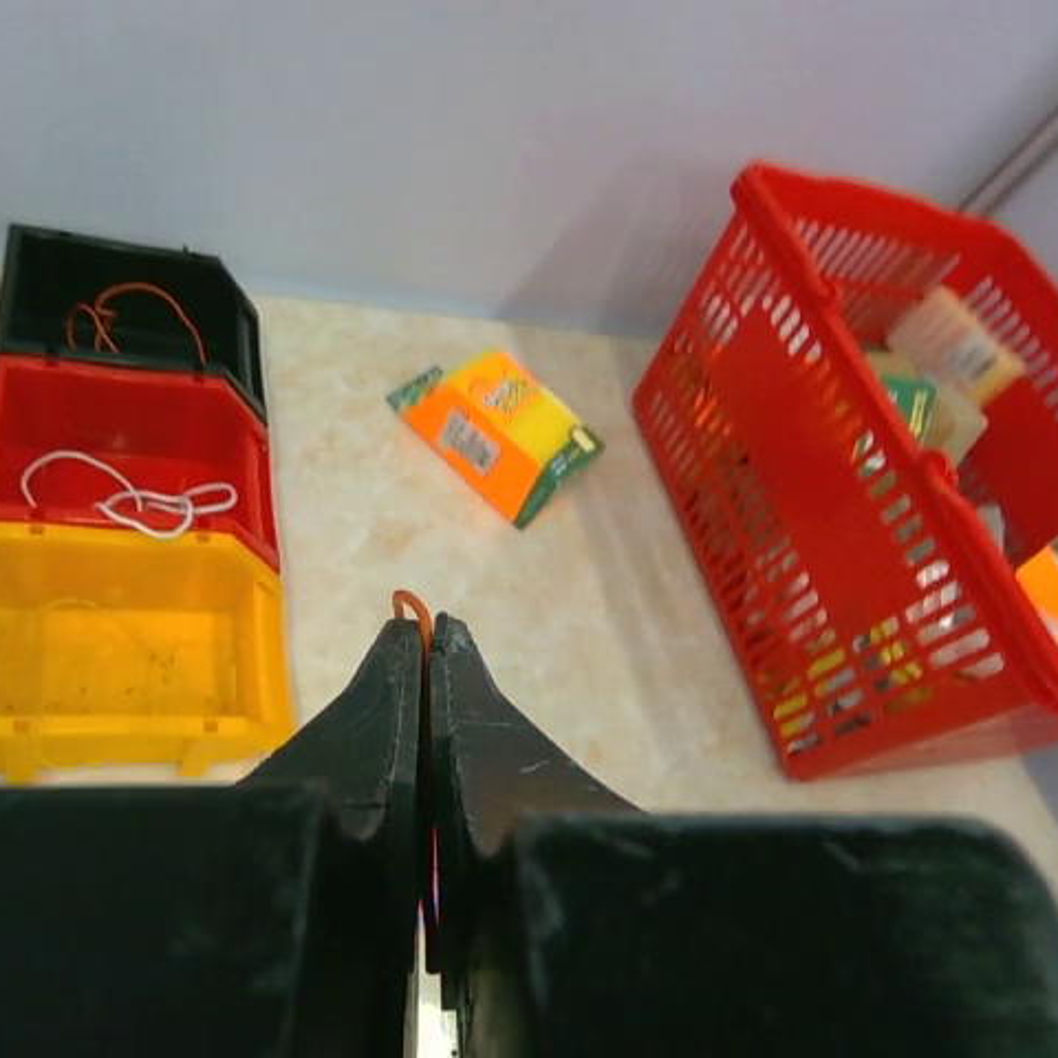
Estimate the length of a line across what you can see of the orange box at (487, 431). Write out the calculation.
Actual size: about 9.5 cm
Opposite edges: (454, 465), (537, 380)
Size in the image = sqrt((537 - 454)^2 + (465 - 380)^2) = 119 px
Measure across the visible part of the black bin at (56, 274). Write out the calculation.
Actual size: about 17.6 cm
Opposite edges: (3, 279), (258, 343)
Size in the image = sqrt((258 - 3)^2 + (343 - 279)^2) = 263 px
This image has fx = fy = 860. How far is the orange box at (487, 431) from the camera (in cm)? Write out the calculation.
Depth = focal length * actual size / size in the image = 860 * 9.5 / 119 = 68.7 cm
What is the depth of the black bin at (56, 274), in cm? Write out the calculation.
Depth = focal length * actual size / size in the image = 860 * 17.6 / 263 = 57.6 cm
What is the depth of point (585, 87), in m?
0.665
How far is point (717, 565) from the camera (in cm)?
70.6
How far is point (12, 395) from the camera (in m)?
0.521
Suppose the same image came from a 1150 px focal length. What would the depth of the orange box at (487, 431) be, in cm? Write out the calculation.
Depth = focal length * actual size / size in the image = 1150 * 9.5 / 119 = 91.8 cm
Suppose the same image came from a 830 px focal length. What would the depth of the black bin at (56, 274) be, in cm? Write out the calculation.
Depth = focal length * actual size / size in the image = 830 * 17.6 / 263 = 55.5 cm
